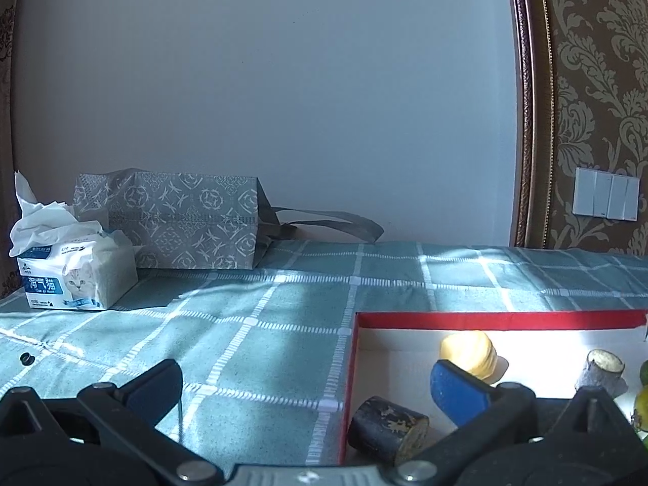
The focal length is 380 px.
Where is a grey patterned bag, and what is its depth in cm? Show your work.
Position in the image: (176, 226)
Edges: (182, 268), (185, 173)
Apparent size = √((185 - 182)² + (268 - 173)²) = 95 px
True size ≈ 12.3 cm
Distance = focal length × true size / apparent size = 380 × 12.3 / 95 = 49.2 cm
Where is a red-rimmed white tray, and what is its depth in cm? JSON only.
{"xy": [496, 321], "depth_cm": 29.0}
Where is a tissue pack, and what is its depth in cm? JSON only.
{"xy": [73, 273], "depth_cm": 36.1}
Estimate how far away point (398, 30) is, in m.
0.594
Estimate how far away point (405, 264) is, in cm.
49.5
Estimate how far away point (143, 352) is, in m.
0.308
